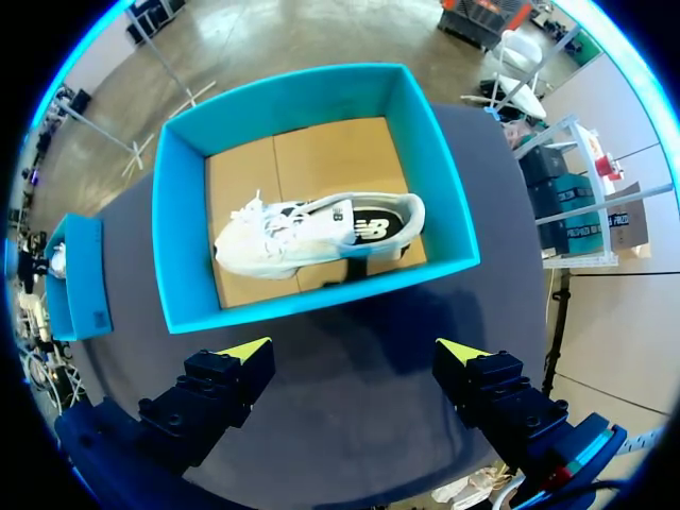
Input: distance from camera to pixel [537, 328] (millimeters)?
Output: Approximately 385 mm.
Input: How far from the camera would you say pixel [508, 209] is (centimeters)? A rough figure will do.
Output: Approximately 39 cm.
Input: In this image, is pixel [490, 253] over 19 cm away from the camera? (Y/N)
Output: Y.
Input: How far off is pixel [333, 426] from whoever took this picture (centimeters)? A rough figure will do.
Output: Approximately 34 cm.
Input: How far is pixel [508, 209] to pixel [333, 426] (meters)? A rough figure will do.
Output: Approximately 0.56 m.
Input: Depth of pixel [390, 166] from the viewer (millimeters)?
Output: Approximately 359 mm.
